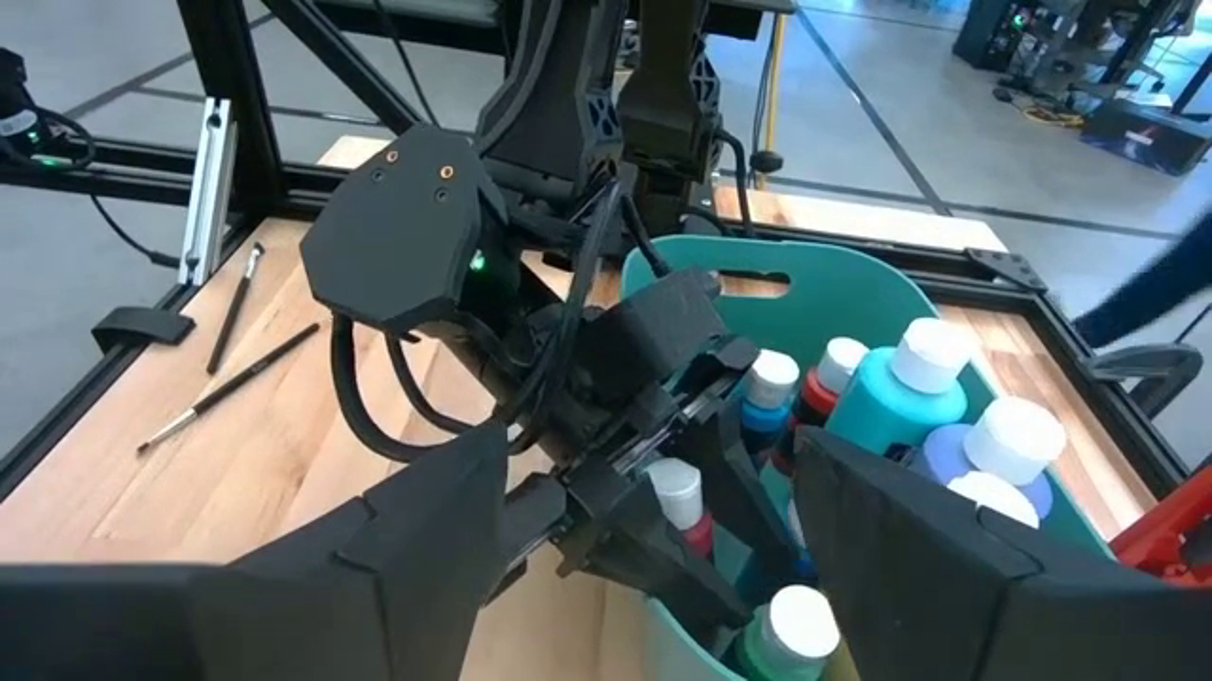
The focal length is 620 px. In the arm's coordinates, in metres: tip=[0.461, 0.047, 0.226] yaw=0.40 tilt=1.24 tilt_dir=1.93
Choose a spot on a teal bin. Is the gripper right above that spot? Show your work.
Teal bin: pixel (853, 299)
Going straight down, the gripper lands: below the image
Gap right in the image ≈ 0.175 m
Gap up in the image ≈ 0.266 m
Image right, in the arm's axes = (cos(yaw), sin(yaw)) = (cos(0.40), sin(0.40)) = (0.921, 0.389)
Image up, in the arm's axes = (-sin(yaw), cos(yaw)) = (-0.389, 0.921)
Move = gap right * image right + gap up * image up = 0.175 * (0.921, 0.389) + 0.266 * (-0.389, 0.921) = (0.058, 0.313) m
Goal = tip + move = (0.461, 0.047) + (0.058, 0.313) = (0.519, 0.360) m
Distance to move = sqrt(0.058^2 + 0.313^2) = 0.318 m
Lined up (within 0.02 m)? 0.318 >= 0.02, so no
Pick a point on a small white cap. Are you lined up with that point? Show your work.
Small white cap: pixel (675, 475)
Going straight down, the gripper lands: below the image
Gap right in the image ≈ 0.036 m
Gap up in the image ≈ 0.097 m
Image right, in the arm's axes = (cos(yaw), sin(yaw)) = (cos(0.40), sin(0.40)) = (0.921, 0.389)
Image up, in the arm's axes = (-sin(yaw), cos(yaw)) = (-0.389, 0.921)
Move = gap right * image right + gap up * image up = 0.036 * (0.921, 0.389) + 0.097 * (-0.389, 0.921) = (-0.005, 0.103) m
Goal = tip + move = (0.461, 0.047) + (-0.005, 0.103) = (0.456, 0.150) m
Distance to move = sqrt((-0.005)^2 + 0.103^2) = 0.103 m
Lined up (within 0.02 m)? 0.103 >= 0.02, so no
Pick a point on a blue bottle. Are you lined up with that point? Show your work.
Blue bottle: pixel (902, 400)
Going straight down, the gripper lands: below the image
Gap right in the image ≈ 0.133 m
Gap up in the image ≈ 0.121 m
Image right, in the arm's axes = (cos(yaw), sin(yaw)) = (cos(0.40), sin(0.40)) = (0.921, 0.389)
Image up, in the arm's axes = (-sin(yaw), cos(yaw)) = (-0.389, 0.921)
Move = gap right * image right + gap up * image up = 0.133 * (0.921, 0.389) + 0.121 * (-0.389, 0.921) = (0.075, 0.163) m
Goal = tip + move = (0.461, 0.047) + (0.075, 0.163) = (0.536, 0.210) m
Distance to move = sqrt(0.075^2 + 0.163^2) = 0.179 m
Lined up (within 0.02 m)? 0.179 >= 0.02, so no
